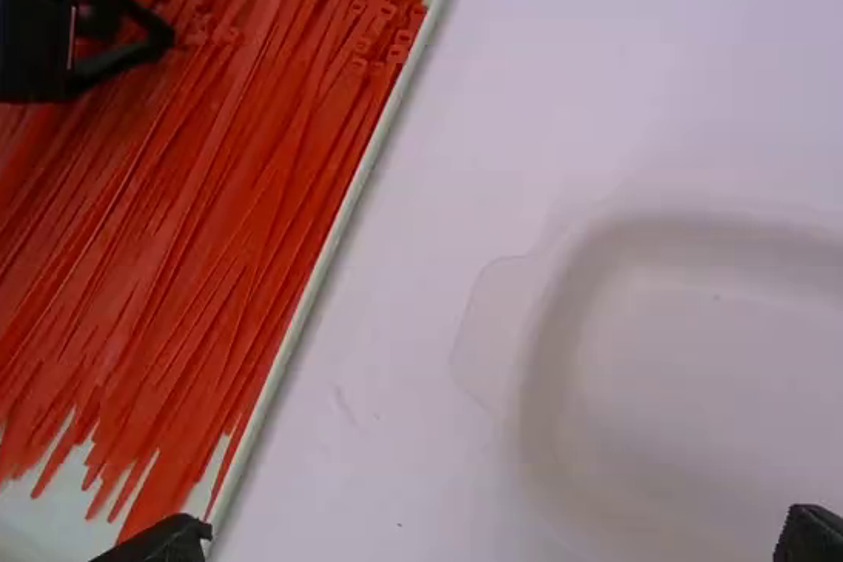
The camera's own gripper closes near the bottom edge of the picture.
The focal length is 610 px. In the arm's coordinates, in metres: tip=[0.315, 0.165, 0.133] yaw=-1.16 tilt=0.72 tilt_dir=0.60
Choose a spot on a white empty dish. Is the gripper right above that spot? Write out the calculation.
White empty dish: at (735, 393)
Spot straight below the gripper: (563, 504)
Gap right in the picture: about 0.074 m
Gap up in the picture: about 0.044 m
Picture right, in the arm's axes = (cos(yaw), sin(yaw)) = (cos(-1.16), sin(-1.16)) = (0.399, -0.917)
Picture up, in the arm's axes = (-sin(yaw), cos(yaw)) = (0.917, 0.399)
Move = gap right * picture right + gap up * picture up = 0.074 * (0.399, -0.917) + 0.044 * (0.917, 0.399) = (0.070, -0.050) m
Goal = tip + move = (0.315, 0.165) + (0.070, -0.050) = (0.385, 0.115) m
Distance to move = sqrt(0.070^2 + (-0.050)^2) = 0.086 m
Lined up (within 0.02 m)? 0.086 >= 0.02, so no
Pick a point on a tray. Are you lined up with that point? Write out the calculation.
Tray: at (258, 254)
Spot straight below the gripper: (563, 504)
Gap right in the picture: about -0.143 m
Gap up in the picture: about 0.118 m
Picture right, in the arm's axes = (cos(yaw), sin(yaw)) = (cos(-1.16), sin(-1.16)) = (0.399, -0.917)
Picture up, in the arm's axes = (-sin(yaw), cos(yaw)) = (0.917, 0.399)
Move = gap right * picture right + gap up * picture up = -0.143 * (0.399, -0.917) + 0.118 * (0.917, 0.399) = (0.051, 0.178) m
Goal = tip + move = (0.315, 0.165) + (0.051, 0.178) = (0.366, 0.343) m
Distance to move = sqrt(0.051^2 + 0.178^2) = 0.185 m
Lined up (within 0.02 m)? 0.185 >= 0.02, so no
